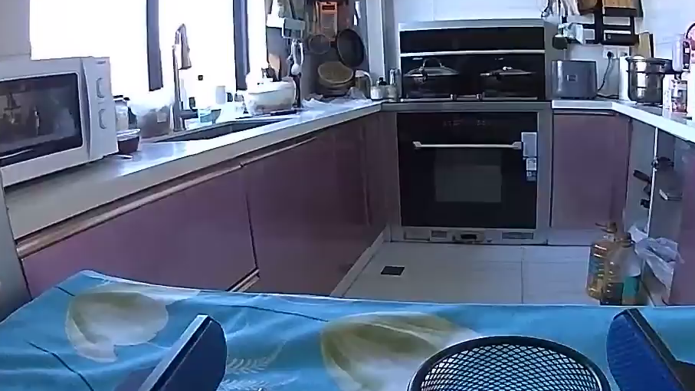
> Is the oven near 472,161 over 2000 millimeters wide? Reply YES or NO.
NO.
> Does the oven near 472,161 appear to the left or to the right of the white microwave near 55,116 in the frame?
Right.
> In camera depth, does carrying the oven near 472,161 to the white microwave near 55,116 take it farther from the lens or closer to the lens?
Closer.
